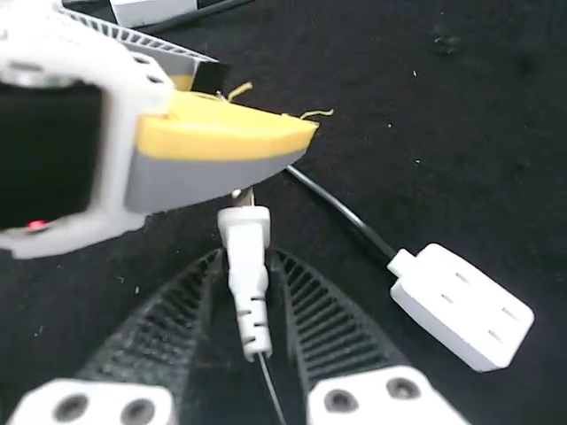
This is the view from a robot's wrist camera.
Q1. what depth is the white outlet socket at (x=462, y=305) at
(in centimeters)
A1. Approx. 15.8 centimeters

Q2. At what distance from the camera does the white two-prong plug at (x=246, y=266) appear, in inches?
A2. Approx. 4.5 inches

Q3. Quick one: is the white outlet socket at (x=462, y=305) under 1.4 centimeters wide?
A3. No

